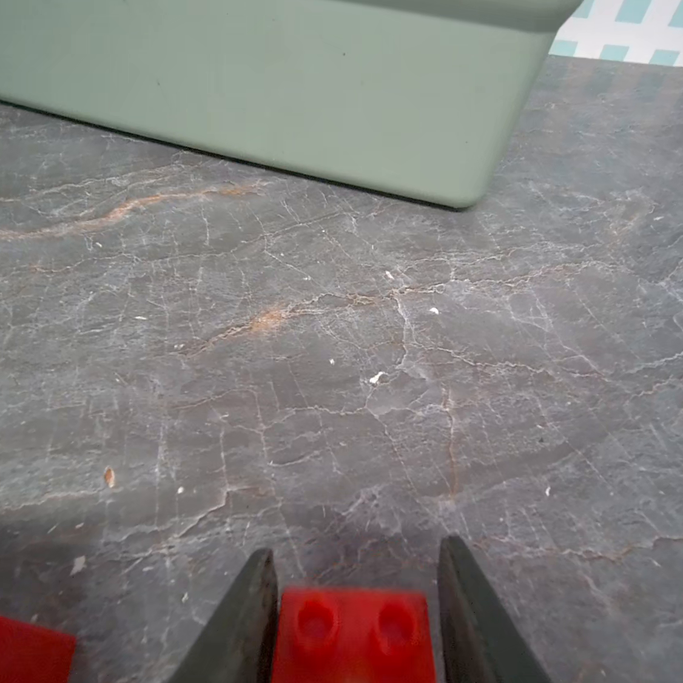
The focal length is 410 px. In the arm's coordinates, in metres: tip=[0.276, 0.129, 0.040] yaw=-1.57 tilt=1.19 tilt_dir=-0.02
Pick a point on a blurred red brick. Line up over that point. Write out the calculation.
Blurred red brick: pixel (349, 651)
Spot straight below the gripper: (350, 611)
Gap right in the picture ≈ -0.002 m
Gap up in the picture ≈ -0.014 m
Picture right, in the arm's axes = (cos(yaw), sin(yaw)) = (cos(-1.57), sin(-1.57)) = (0.001, -1.000)
Picture up, in the arm's axes = (-sin(yaw), cos(yaw)) = (1.000, 0.001)
Move = gap right * picture right + gap up * picture up = -0.002 * (0.001, -1.000) + (-0.014) * (1.000, 0.001) = (-0.014, 0.002) m
Target = tip + move = (0.276, 0.129) + (-0.014, 0.002) = (0.262, 0.131) m
Length of the move = sqrt((-0.014)^2 + 0.002^2) = 0.014 m
Lined up already (within 0.02 m)? 0.014 < 0.02, so yes
